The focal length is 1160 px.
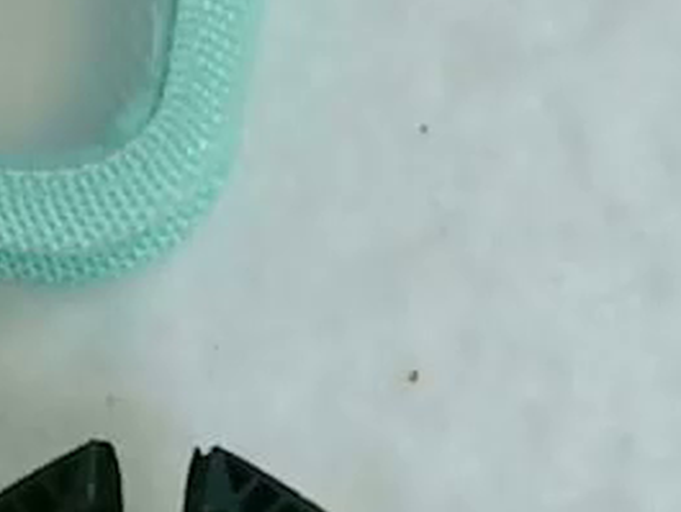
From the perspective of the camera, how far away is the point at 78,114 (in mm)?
166

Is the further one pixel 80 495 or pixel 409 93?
pixel 409 93

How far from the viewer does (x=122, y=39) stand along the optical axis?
16.8 centimetres

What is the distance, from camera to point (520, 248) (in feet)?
0.592

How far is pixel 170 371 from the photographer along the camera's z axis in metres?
0.166

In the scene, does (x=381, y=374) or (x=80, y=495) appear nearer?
(x=80, y=495)

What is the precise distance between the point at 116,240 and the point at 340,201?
38mm

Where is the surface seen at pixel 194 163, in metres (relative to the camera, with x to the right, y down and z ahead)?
(-0.020, -0.013, 0.157)

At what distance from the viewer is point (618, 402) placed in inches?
7.04

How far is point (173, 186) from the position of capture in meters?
0.155

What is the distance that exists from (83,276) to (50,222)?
0.012 m

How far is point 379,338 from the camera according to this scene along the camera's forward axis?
17.3 cm

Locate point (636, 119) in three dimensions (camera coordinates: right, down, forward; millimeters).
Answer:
(45, -21, 188)

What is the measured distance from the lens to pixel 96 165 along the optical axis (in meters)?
0.153

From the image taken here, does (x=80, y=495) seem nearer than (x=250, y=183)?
Yes

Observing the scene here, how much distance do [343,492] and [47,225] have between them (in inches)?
2.27

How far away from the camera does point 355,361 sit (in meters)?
0.172

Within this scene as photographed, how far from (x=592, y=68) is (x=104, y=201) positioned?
0.267 ft

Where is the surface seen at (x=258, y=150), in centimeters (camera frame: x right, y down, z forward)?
(-1.2, -1.6, 17.5)

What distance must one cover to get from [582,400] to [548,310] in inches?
0.57

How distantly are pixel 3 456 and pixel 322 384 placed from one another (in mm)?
47
